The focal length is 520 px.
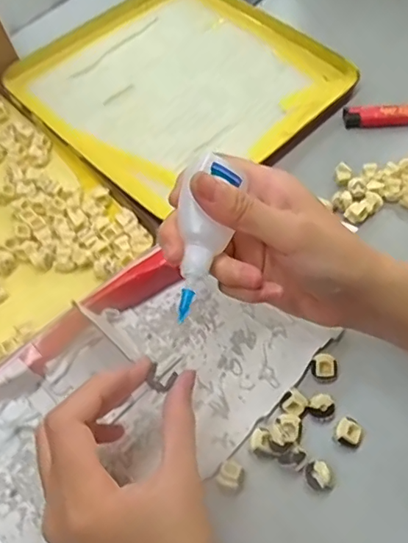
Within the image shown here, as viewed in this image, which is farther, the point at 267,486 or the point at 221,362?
the point at 221,362

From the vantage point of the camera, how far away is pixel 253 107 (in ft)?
1.514

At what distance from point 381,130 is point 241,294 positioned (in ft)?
0.796

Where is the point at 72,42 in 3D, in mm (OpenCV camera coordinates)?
(-126, -219, 503)

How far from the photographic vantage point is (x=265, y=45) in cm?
50.3

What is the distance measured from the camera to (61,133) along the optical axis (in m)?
0.436

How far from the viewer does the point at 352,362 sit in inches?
13.18

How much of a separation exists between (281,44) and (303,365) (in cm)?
32.5

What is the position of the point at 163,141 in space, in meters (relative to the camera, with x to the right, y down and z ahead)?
(-0.034, -0.111, 0.444)

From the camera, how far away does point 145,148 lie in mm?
439

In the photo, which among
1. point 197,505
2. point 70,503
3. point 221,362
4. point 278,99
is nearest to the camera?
point 70,503

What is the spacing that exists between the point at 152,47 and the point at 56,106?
0.118 m

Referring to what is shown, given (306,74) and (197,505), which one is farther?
(306,74)

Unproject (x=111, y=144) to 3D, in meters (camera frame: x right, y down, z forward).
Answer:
(-0.078, -0.107, 0.440)

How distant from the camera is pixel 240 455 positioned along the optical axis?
1.024ft

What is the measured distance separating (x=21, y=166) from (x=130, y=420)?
0.741 feet

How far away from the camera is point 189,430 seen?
0.847ft

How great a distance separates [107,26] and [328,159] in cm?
26.2

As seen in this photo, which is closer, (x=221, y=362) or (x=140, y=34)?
(x=221, y=362)

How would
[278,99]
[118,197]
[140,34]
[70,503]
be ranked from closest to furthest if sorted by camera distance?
[70,503], [118,197], [278,99], [140,34]

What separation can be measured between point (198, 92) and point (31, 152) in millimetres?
161

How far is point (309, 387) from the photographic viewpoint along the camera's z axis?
0.329 m

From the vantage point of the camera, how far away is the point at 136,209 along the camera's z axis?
39.8 cm
